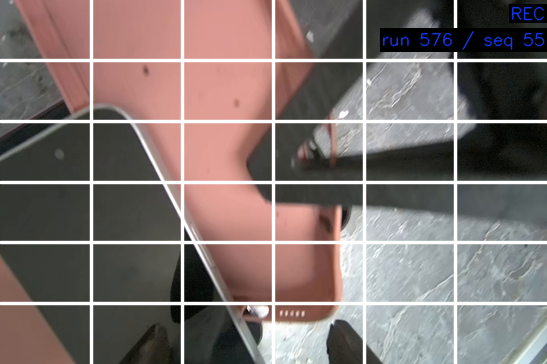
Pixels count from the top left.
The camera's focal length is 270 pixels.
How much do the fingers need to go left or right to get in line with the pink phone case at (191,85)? Left: 0.7 in
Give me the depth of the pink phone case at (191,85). Around 3.3 in
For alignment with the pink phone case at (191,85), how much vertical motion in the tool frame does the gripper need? Up: 3.0 in
